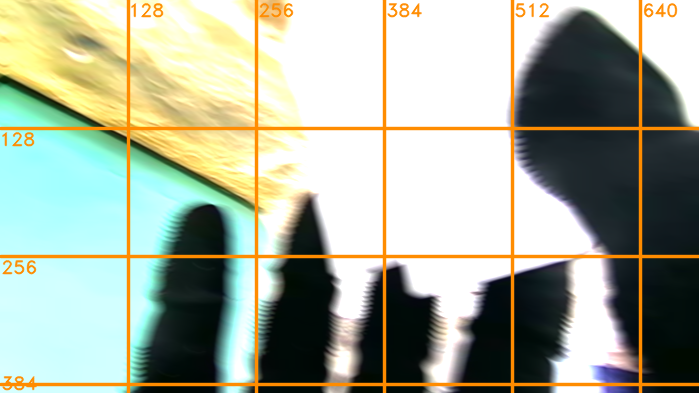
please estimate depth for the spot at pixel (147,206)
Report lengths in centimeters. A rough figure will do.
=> 18 centimeters
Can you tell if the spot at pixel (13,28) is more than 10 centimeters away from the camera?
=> Yes
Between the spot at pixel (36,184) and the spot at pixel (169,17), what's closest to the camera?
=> The spot at pixel (169,17)
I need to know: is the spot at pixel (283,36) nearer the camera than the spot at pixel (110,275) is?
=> Yes
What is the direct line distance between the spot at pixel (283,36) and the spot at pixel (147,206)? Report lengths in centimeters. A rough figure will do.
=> 11 centimeters
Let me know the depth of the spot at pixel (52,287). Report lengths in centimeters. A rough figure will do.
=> 15 centimeters
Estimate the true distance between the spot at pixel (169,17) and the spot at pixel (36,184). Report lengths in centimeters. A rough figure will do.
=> 9 centimeters
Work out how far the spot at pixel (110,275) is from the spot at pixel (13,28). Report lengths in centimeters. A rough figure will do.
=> 9 centimeters
